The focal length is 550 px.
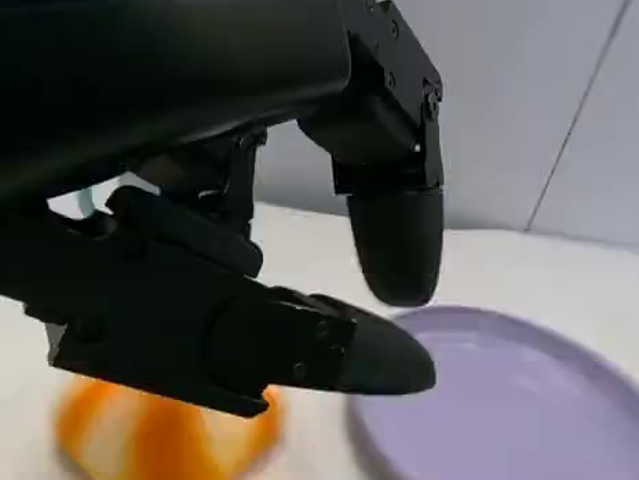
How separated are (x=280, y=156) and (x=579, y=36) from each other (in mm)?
323

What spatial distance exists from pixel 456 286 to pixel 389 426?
19.7 cm

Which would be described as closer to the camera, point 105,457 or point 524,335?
point 105,457

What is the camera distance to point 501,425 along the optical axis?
31.6cm

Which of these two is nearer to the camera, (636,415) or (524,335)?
(636,415)

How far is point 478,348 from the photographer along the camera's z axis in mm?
379

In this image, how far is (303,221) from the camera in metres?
0.52

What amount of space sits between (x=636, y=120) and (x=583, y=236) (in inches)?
5.76

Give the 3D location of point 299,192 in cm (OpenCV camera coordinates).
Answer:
(-2.1, -5.1, 58.0)

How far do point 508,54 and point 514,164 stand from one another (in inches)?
4.80

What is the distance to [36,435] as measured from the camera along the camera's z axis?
0.855ft

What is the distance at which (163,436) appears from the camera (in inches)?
9.83

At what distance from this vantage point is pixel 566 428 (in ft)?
1.06

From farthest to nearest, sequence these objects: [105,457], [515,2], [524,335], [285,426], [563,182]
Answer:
[563,182] → [515,2] → [524,335] → [285,426] → [105,457]

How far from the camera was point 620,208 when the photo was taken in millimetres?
612

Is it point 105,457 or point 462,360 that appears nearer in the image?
point 105,457

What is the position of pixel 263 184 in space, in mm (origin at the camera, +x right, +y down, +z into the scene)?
(-58, -59, 576)

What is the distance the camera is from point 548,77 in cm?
53.9

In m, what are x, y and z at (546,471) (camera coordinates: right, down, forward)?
(0.124, 0.127, 0.290)

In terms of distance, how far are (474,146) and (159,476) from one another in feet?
1.52

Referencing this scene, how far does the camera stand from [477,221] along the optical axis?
0.62m

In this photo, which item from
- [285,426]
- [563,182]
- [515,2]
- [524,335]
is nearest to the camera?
[285,426]

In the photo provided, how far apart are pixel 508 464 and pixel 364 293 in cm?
16.9
